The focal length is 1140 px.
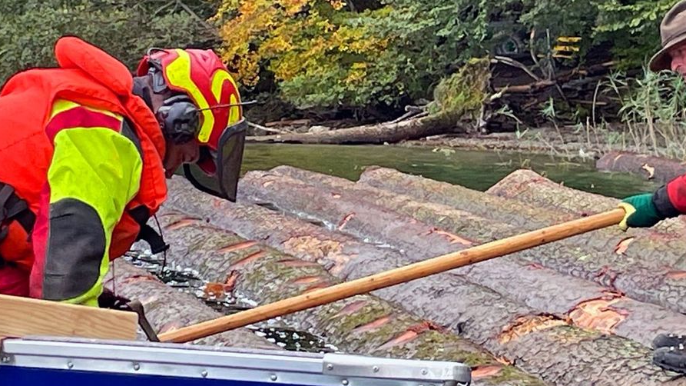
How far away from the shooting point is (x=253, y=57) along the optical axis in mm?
24398

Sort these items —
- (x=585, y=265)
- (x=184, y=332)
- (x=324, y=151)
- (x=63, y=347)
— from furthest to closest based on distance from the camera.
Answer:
(x=324, y=151)
(x=585, y=265)
(x=184, y=332)
(x=63, y=347)

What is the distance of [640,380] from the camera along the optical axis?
4.87m

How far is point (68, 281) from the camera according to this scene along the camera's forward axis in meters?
3.13

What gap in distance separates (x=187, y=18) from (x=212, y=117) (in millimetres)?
21446

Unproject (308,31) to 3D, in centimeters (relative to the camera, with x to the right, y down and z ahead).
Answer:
(-72, -337, 2390)

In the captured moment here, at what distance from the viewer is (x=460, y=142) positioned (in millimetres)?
19175

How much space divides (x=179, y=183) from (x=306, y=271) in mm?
4877

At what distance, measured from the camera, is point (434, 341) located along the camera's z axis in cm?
558

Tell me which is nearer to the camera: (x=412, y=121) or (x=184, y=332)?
(x=184, y=332)

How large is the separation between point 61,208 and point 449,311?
3.51 m

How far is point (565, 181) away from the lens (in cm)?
1375

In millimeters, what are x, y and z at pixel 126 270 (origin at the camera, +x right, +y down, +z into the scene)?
(-1483, 529, 7888)

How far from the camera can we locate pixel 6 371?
116 inches

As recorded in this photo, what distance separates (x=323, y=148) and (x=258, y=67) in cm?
654

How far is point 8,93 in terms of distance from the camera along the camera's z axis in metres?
3.45

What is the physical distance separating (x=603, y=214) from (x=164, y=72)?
2.17m

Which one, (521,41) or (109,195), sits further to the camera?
(521,41)

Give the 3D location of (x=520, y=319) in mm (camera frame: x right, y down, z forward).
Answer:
(921, 656, 5881)

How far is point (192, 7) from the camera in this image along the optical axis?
84.8 ft

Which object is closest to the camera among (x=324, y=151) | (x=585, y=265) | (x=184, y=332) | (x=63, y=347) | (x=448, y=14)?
(x=63, y=347)

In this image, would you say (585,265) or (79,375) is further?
(585,265)

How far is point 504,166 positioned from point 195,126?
490 inches
